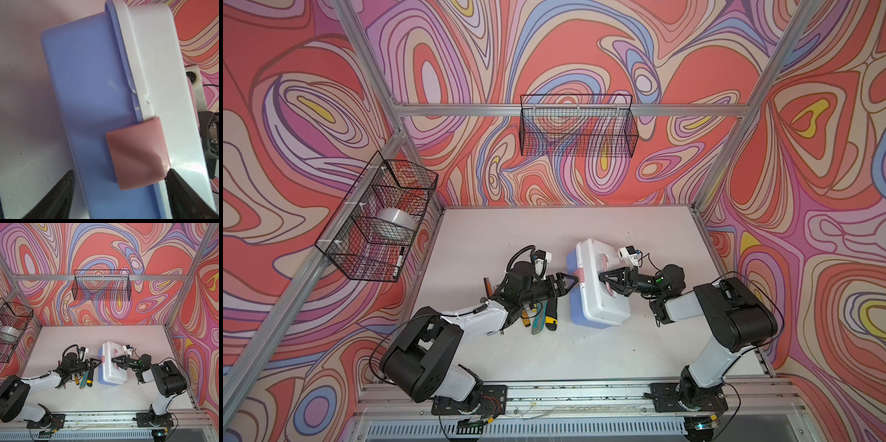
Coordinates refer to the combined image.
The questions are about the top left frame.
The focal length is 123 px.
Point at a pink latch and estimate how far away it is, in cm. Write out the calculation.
Location: (135, 157)
Edges: (132, 125), (148, 185)
Apparent size = √((148 - 132)² + (185 - 125)²) = 62 px
True size ≈ 4.5 cm
Depth = focal length × true size / apparent size = 123 × 4.5 / 62 = 8.9 cm
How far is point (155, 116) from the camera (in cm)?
10.1
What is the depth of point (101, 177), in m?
0.101
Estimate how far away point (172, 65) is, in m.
0.103
